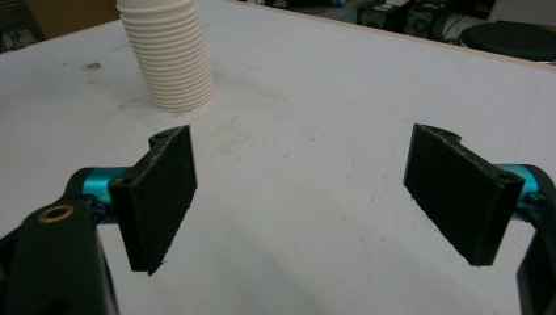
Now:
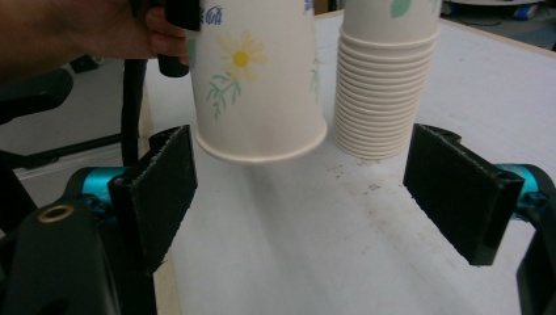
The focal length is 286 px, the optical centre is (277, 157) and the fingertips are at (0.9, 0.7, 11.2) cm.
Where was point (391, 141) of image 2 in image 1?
[195, 90]
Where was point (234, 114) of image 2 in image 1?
out of view
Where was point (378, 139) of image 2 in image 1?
[183, 91]
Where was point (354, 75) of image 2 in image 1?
[139, 40]
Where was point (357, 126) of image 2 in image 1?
[161, 84]
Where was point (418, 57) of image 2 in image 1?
[184, 16]
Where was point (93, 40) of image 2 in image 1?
out of view
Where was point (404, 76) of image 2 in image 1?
[181, 33]
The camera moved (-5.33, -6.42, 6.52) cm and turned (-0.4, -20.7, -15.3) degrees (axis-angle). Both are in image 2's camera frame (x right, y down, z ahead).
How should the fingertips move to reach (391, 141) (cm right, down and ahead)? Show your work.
Same point in image 1: (195, 90)
Lens distortion: small
With the camera's turn undone = (195, 90) rotated by (0.4, 20.7, 15.3) degrees = (320, 84)
Shift in x = 320 − 391 = -71 px
Pixels from centre = 320 − 277 = 43 px
Depth = (focal length × move right − pixels from centre × move ahead) / shift = (286 × (-5.33) − 43 × 6.52) / (-71) = (-1524.38 − 280.36) / (-71) = -1804.74 / (-71) = 25.4 cm
Right of the camera = (x − centre x) × depth / focal length = (391 − 277) × 25.4 / 286 = 10.1 cm
Down from the camera = (y − centre y) × depth / focal length = (141 − 157) × 25.4 / 286 = -1.4 cm
Offset = (right, down, depth) − fingertips = (10.1, -1.4, 25.4) − (0.9, 0.7, 11.2) = (9.2, -2.1, 14.2) cm
Would closing now pinch that exact spot? no
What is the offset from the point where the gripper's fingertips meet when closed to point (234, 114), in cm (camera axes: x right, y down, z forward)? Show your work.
Same point in image 1: out of view, so can't triangulate
Depth ≈ 12.1 cm
Right of the camera = (x − centre x) × depth / focal length = (234 − 277) × 12.1 / 286 = -1.8 cm
Down from the camera = (y − centre y) × depth / focal length = (114 − 157) × 12.1 / 286 = -1.8 cm
Offset = (right, down, depth) − fingertips = (-1.8, -1.8, 12.1) − (0.9, 0.7, 11.2) = (-2.7, -2.5, 0.9) cm
Would closing now pinch that exact spot? no
